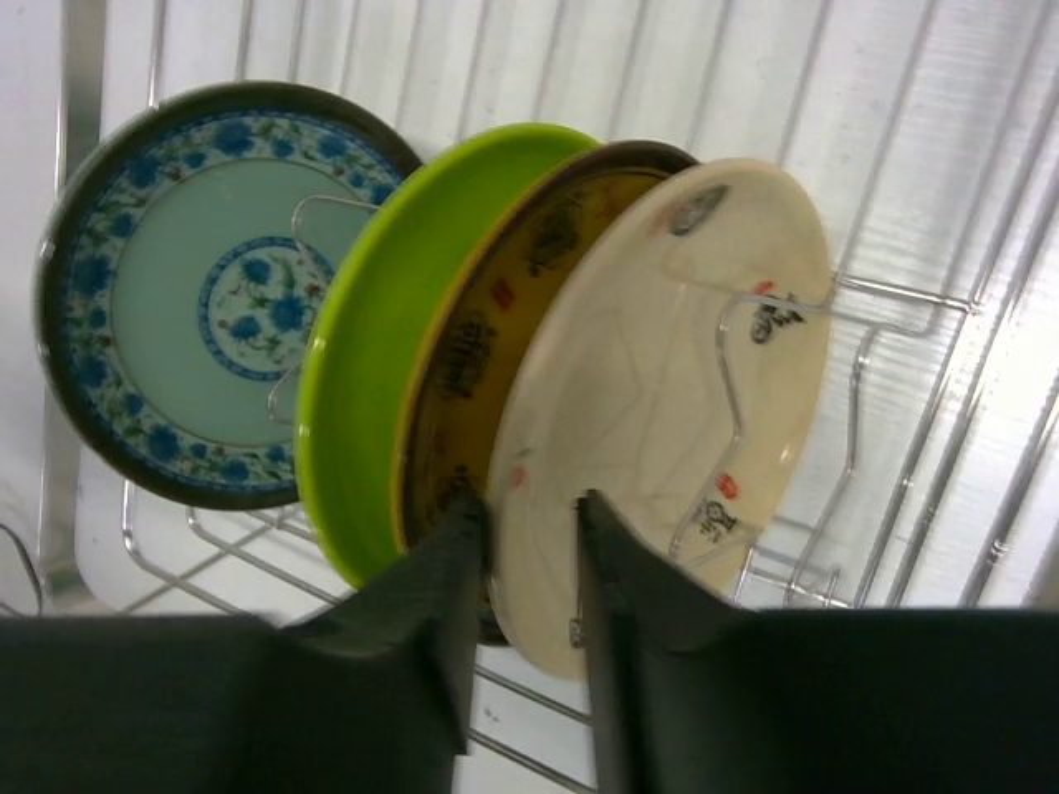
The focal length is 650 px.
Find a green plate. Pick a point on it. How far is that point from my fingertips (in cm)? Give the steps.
Where the fingertips would meet: pixel (528, 503), depth ~ 14.9 cm
Green plate: pixel (391, 293), depth ~ 14.8 cm
Ahead = object depth - fingertip depth = 14.8 - 14.9 = -0.1 cm
Right of the fingertips ~ -3.1 cm
Down from the fingertips ~ -4.8 cm
Distance = sqrt(ahead**2 + right**2 + down**2) = sqrt((-0.1)**2 + (-3.1)**2 + (-4.8)**2) = 5.7 cm
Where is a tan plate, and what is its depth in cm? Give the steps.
Position in the image: (616, 409)
Edges: (544, 670), (769, 164)
Apparent span = sqrt((769 - 544)**2 + (670 - 164)**2) = 554 px
Real span ~ 13.6 cm
Distance = focal length * real span / apparent span = 650 * 13.6 / 554 = 16.0 cm
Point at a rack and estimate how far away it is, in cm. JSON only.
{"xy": [957, 315], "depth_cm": 22.0}
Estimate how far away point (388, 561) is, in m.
0.168
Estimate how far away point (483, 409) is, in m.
0.166
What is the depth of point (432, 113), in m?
0.282
